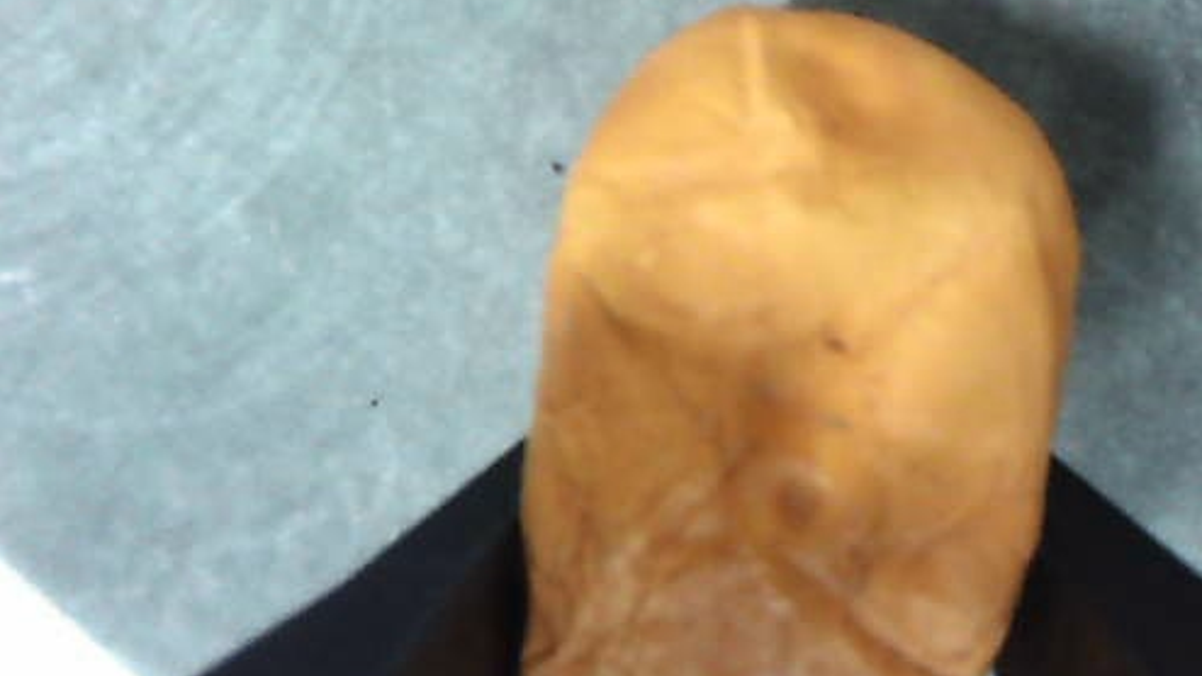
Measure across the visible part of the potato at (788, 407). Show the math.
Real size ≈ 4.2 cm
Edge pixels: (541, 377), (1050, 440)
Size in the image = √((1050 − 541)² + (440 − 377)²) = 513 px
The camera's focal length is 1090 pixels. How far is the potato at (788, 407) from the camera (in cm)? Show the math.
Depth = focal length × real size / size in the image = 1090 × 4.2 / 513 = 8.9 cm
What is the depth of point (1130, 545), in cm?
9.0
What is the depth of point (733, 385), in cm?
8.6
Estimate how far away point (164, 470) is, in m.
0.162
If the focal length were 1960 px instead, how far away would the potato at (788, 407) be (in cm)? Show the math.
Depth = focal length × real size / size in the image = 1960 × 4.2 / 513 = 16.0 cm
